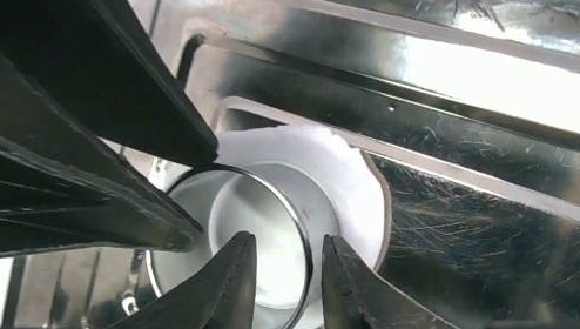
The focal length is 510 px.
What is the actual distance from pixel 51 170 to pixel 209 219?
84mm

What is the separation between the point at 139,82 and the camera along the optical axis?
14.7 cm

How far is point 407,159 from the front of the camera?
0.588 ft

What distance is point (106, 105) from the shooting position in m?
0.155

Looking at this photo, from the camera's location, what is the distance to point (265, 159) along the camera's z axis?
19.1 cm

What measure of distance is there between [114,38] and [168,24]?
0.092 meters

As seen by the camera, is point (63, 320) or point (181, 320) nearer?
point (181, 320)

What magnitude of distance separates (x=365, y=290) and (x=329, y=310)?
0.017m

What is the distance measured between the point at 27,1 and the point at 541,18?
149mm

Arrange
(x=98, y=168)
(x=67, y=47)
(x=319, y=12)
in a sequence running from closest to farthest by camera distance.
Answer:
(x=98, y=168) < (x=67, y=47) < (x=319, y=12)

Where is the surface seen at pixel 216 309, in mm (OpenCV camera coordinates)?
(-13, 25, 87)

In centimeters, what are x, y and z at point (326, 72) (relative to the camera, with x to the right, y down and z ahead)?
(1.4, -3.4, 19.2)

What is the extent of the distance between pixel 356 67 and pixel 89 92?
9.2 centimetres

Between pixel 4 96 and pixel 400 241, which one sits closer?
pixel 4 96

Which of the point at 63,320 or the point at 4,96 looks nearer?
the point at 4,96

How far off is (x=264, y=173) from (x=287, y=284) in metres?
0.041

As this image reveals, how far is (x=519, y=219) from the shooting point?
16.4 cm

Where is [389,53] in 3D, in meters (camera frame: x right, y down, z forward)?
(0.035, -0.039, 0.182)

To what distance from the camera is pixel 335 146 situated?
0.184 m

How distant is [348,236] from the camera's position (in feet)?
0.593

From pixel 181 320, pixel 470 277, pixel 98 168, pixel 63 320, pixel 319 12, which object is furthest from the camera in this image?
pixel 63 320

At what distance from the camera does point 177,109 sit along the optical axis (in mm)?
155

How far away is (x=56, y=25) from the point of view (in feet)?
0.435
